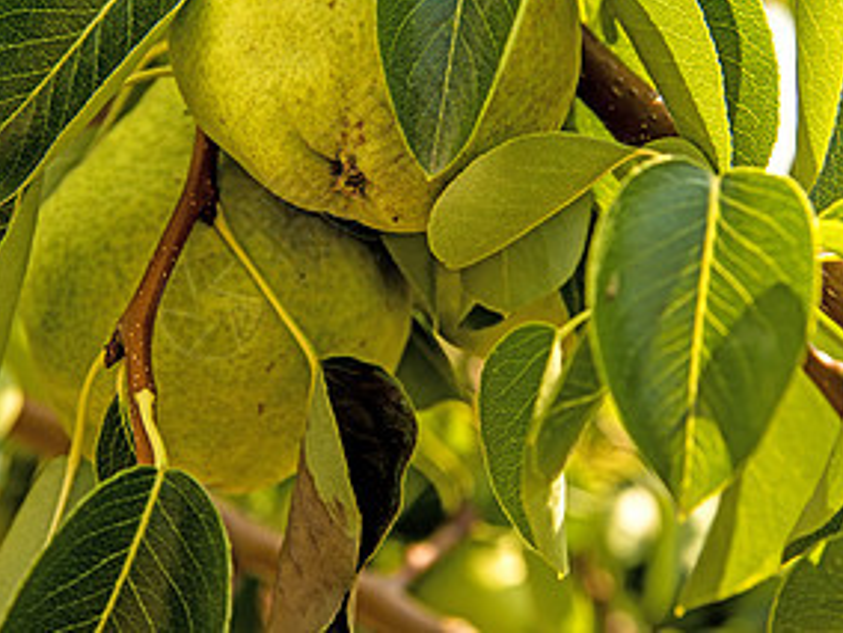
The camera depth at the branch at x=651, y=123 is 50.0 centimetres.
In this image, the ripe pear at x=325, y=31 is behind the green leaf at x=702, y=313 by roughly 7.8 centimetres.
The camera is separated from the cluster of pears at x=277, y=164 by 48.1 centimetres.
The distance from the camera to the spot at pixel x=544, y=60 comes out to 47.2 centimetres.
